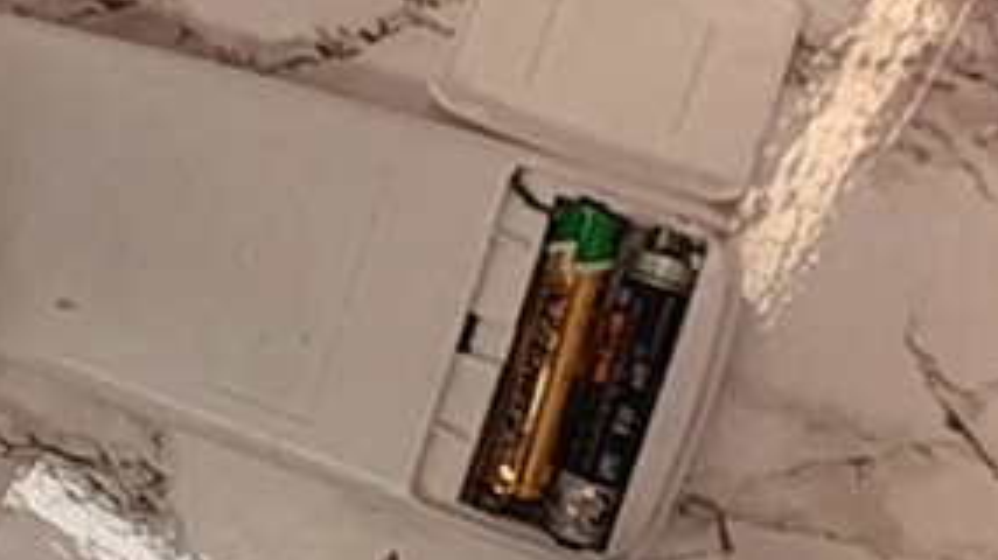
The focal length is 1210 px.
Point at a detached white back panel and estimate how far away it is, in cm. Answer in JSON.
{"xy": [625, 61], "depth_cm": 17.1}
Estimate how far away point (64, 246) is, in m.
0.18
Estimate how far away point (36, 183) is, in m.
0.18
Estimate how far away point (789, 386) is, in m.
0.17
